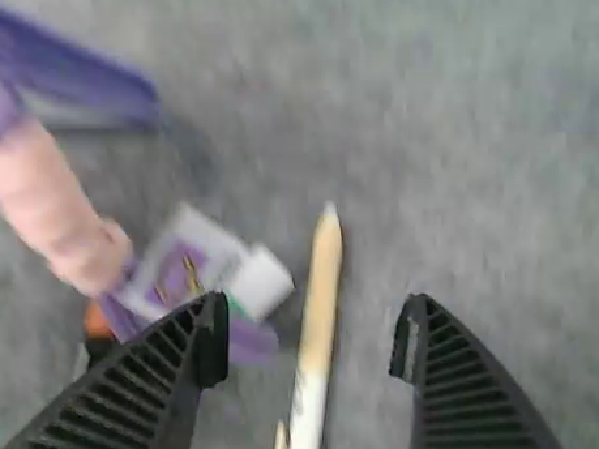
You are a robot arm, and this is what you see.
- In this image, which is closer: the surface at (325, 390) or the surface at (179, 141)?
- The surface at (325, 390).
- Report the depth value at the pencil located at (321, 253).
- 0.232 m.
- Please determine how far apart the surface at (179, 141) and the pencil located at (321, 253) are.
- 0.091 m.
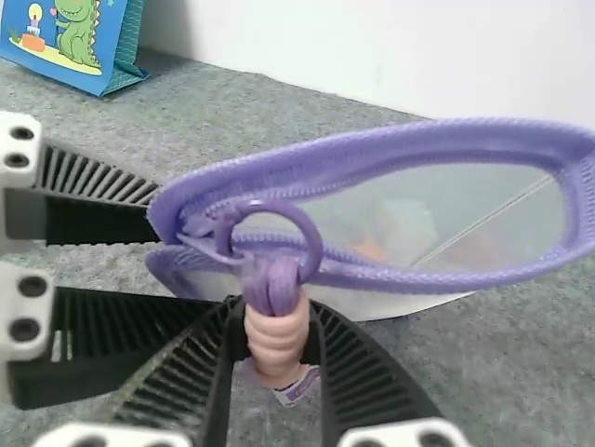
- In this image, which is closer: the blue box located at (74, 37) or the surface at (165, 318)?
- The surface at (165, 318).
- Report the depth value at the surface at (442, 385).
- 0.265 m.
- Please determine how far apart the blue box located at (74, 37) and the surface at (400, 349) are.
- 0.503 m.
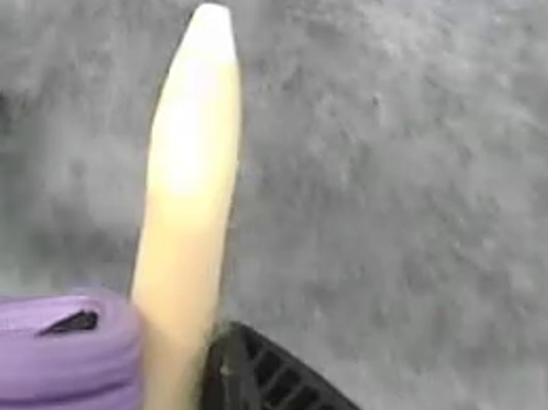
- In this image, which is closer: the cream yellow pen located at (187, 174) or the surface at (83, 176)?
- The cream yellow pen located at (187, 174).
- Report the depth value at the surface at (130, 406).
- 0.112 m.
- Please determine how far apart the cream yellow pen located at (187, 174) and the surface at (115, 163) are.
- 0.036 m.
